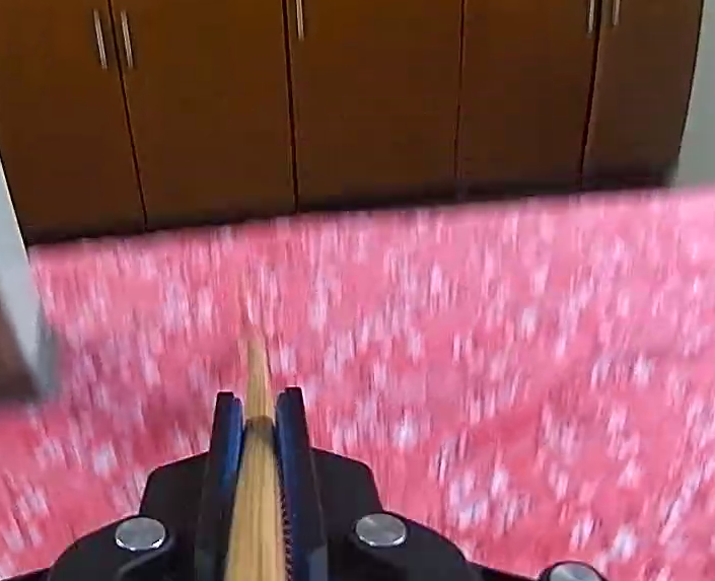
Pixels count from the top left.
(1) Judging by depth only, is the spot at [185, 161] nearer to the viewer than the spot at [524, 455]?
[A] Yes
[B] No
Solution: B
(2) So how much further back is the spot at [383, 80] than the spot at [113, 291], then?
[A] 51.4 cm
[B] 105.4 cm
Solution: B
(3) the depth at the spot at [329, 363]?
[A] 30.1 cm
[B] 21.0 cm
Solution: A
(4) Of the spot at [361, 233] and the spot at [448, 529], which is a longer way from the camera?
[A] the spot at [448, 529]
[B] the spot at [361, 233]
Solution: B
(5) What's the as-the-crow-flies distance from the spot at [329, 363] to the spot at [361, 233]?
[A] 2.9 cm
[B] 11.7 cm
[C] 23.4 cm
[D] 5.9 cm
Solution: B
